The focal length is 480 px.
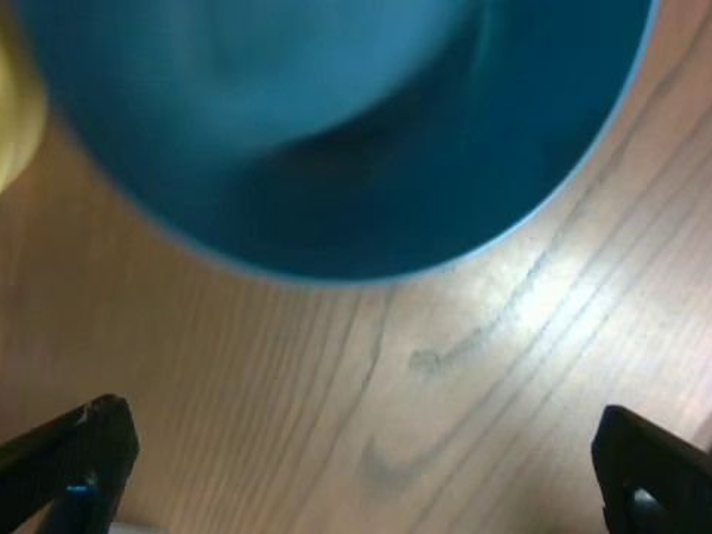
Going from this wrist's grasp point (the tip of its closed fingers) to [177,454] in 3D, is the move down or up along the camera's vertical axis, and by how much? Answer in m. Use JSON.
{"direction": "down", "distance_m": 0.061}

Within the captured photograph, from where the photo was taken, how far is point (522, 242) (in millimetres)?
225

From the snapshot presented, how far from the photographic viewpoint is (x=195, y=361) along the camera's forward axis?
228mm

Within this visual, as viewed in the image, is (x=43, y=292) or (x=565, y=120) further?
(x=43, y=292)

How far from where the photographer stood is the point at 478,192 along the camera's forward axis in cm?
17.0

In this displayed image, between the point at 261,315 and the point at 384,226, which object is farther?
the point at 261,315

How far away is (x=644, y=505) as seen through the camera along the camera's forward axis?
0.082 metres

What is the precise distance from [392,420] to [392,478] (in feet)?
0.129

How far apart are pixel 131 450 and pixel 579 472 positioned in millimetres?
268

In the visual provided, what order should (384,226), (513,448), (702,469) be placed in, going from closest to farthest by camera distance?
(702,469)
(384,226)
(513,448)

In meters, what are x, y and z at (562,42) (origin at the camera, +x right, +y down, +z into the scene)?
(0.071, -0.077, 0.164)

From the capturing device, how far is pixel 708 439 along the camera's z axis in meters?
0.282

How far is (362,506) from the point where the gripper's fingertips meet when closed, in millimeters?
203

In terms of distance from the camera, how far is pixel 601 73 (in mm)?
149

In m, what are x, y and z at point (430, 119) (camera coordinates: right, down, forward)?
(0.031, -0.061, 0.198)

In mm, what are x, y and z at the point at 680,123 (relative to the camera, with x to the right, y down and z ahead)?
(145, -64, 213)

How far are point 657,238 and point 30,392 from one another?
308 mm

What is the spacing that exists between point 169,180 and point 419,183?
92mm

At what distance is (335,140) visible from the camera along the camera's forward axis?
19.8cm

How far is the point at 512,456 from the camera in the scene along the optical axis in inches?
10.64

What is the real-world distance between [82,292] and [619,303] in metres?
0.256

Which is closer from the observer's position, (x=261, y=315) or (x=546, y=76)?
(x=546, y=76)

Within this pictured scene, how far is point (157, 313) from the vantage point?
0.218m

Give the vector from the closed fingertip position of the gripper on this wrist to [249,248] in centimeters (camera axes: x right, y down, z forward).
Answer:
(-3.3, -4.0, 5.6)

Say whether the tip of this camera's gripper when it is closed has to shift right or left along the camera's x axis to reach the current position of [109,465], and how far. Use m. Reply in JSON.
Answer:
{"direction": "left", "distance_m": 0.045}

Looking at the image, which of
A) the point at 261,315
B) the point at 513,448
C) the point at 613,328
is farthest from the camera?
the point at 513,448

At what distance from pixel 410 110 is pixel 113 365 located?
177 mm
